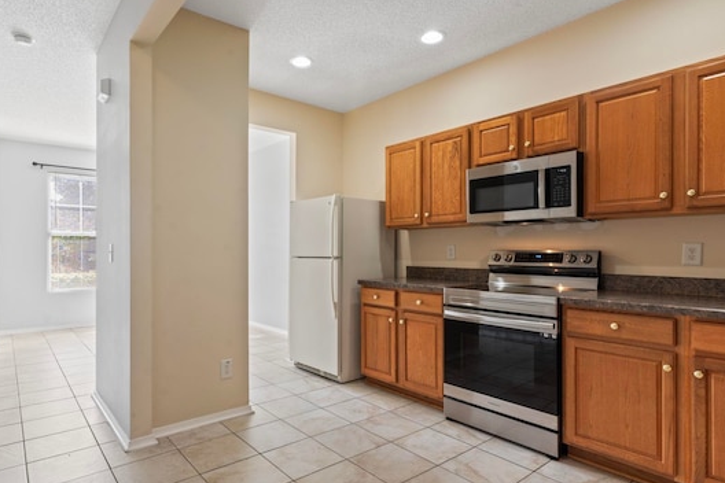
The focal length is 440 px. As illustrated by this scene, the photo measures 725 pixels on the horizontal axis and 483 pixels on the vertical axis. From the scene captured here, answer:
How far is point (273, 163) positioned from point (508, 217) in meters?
3.88

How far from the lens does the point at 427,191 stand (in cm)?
360

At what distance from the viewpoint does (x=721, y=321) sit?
75.9 inches

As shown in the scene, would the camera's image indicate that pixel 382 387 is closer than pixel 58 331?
Yes

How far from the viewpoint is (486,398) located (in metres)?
2.73

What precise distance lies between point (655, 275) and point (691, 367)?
31.2 inches

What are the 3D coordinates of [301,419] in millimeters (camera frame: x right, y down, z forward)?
(-413, 1193, 2880)

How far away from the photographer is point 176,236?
2631 millimetres

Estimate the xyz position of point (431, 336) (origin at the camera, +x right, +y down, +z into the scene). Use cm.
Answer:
(49, 68, 313)

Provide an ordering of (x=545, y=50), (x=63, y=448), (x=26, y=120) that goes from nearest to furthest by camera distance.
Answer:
(x=63, y=448) → (x=545, y=50) → (x=26, y=120)

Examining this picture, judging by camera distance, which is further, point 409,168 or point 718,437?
point 409,168

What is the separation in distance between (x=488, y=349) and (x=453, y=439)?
0.58 m

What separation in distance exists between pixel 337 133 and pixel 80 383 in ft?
11.3

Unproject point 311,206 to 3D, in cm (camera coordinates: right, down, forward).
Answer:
(-47, -31, 388)

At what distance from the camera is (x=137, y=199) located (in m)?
2.44

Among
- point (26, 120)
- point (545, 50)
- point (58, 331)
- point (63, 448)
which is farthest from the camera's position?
point (58, 331)

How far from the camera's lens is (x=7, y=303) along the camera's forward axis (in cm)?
551

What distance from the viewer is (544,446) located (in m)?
2.46

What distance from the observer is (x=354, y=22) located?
300cm

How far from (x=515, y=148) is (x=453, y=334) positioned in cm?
132

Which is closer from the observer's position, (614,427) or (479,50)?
(614,427)

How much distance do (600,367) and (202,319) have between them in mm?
2285

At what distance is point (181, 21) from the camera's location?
106 inches
